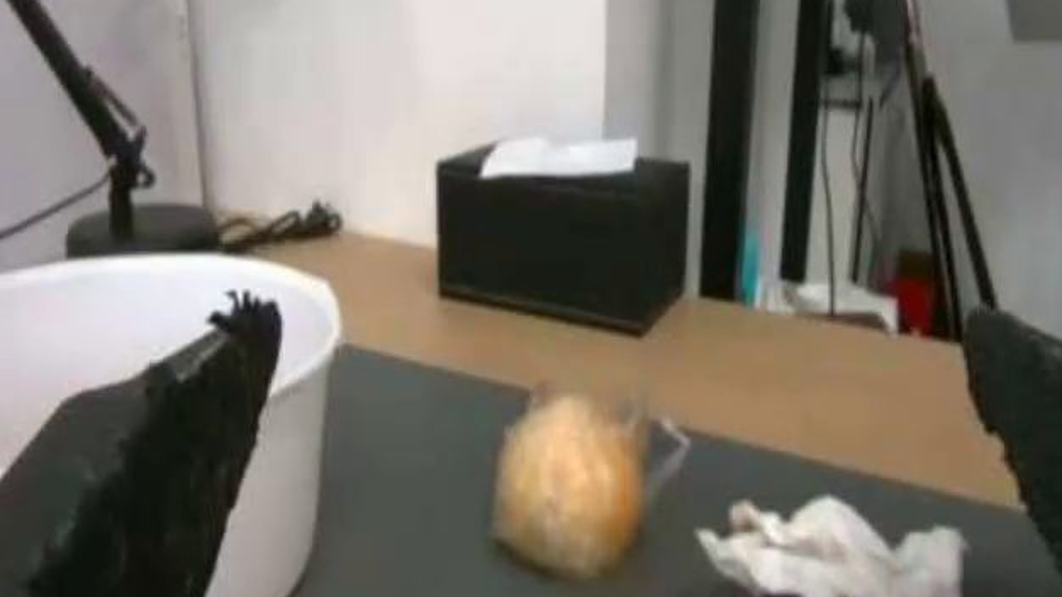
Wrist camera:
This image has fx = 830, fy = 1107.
To grasp the ball at (x=570, y=480), what opening width is needed? roughly 0.075 m
Tell me the distance from the viewpoint to the ball at (x=570, y=480). roughly 0.397 m
What's the as-the-crow-flies distance from the ball at (x=570, y=480) to the tissue at (x=847, y=567)? roughly 0.133 m
